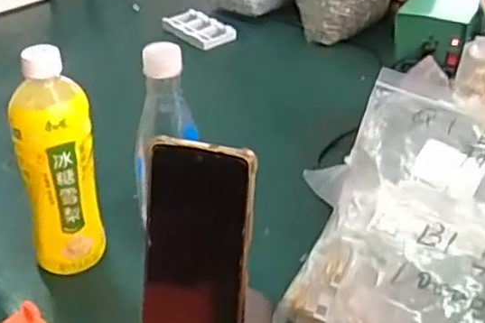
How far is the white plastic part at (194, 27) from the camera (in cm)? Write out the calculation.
Endpoints: (164, 17), (224, 44)
Physical size: about 10.7 cm
Size in pixels = sqrt((224 - 164)^2 + (44 - 17)^2) = 66 px
Focal length: about 650 px
Depth = focal length * physical size / size in pixels = 650 * 10.7 / 66 = 105.4 cm
